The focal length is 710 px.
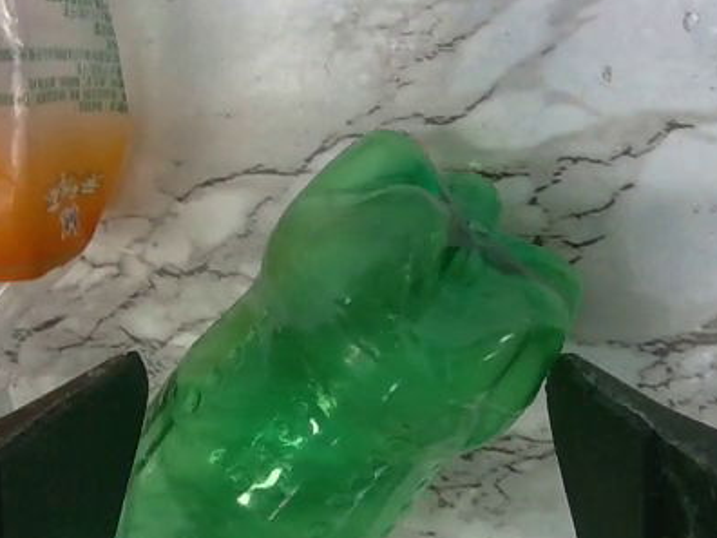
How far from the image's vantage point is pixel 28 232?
147 mm

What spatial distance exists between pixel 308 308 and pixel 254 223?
56 mm

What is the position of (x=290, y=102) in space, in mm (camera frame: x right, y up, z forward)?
(-16, 40, 171)

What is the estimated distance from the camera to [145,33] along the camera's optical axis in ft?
0.577

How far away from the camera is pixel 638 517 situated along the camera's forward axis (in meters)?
0.096

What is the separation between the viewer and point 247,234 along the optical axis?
0.184 metres

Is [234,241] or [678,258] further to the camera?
[234,241]

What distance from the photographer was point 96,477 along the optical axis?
12.4 centimetres

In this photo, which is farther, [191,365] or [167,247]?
[167,247]

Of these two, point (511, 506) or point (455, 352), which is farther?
point (511, 506)

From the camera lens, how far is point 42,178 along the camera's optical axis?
0.145m

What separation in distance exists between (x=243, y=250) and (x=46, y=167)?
0.054 m

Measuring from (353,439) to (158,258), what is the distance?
0.087 metres

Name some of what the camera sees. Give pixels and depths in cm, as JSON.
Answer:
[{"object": "crumpled green bottle", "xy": [382, 296], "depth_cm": 12.7}]

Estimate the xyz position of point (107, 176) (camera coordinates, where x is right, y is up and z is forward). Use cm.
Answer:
(-5.8, 2.1, 16.6)

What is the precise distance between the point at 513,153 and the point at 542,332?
45 millimetres

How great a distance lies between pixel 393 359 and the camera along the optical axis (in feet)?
0.419

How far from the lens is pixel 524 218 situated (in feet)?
0.536
